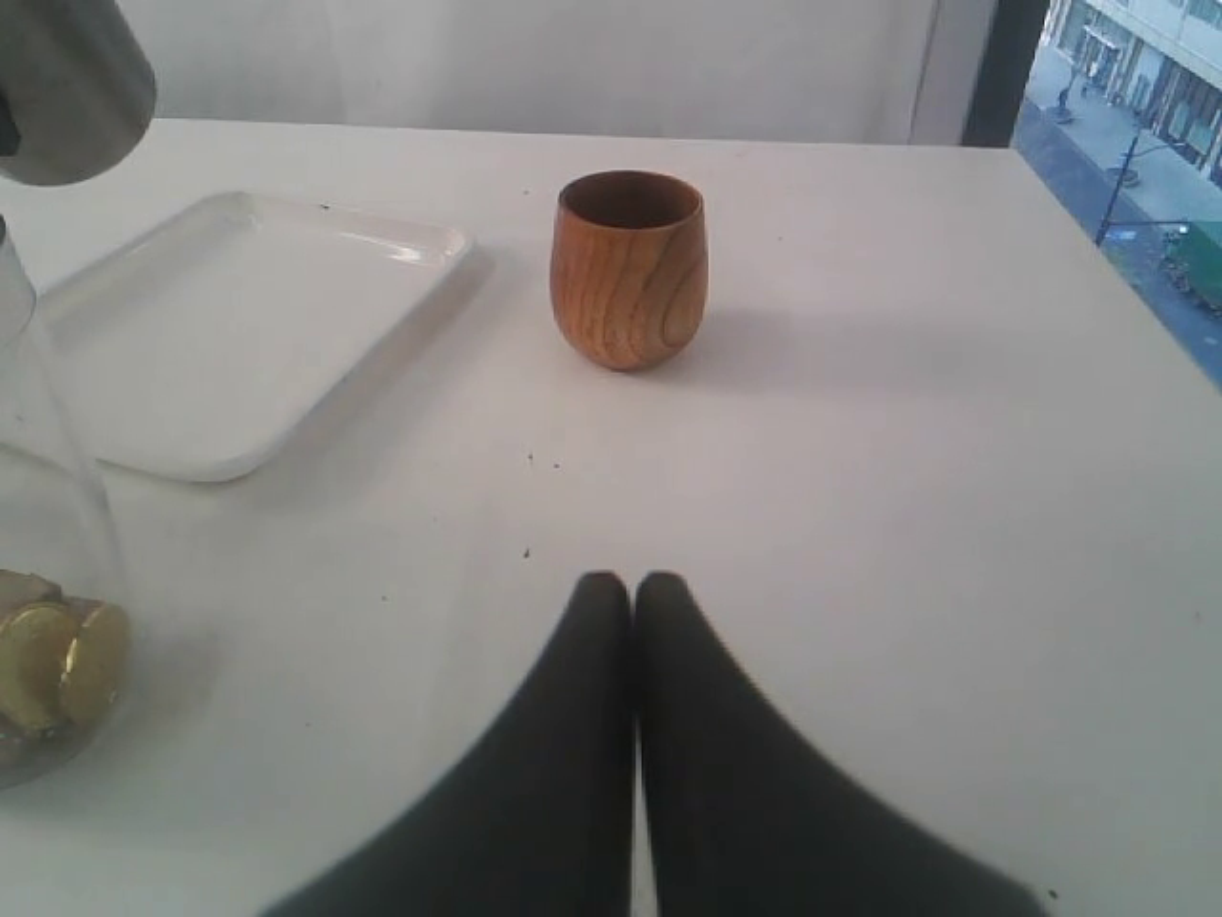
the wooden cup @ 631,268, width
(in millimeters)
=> 73 mm
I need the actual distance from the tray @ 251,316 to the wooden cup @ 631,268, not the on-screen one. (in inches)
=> 8.3 in
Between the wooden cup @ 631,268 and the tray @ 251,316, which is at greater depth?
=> the tray
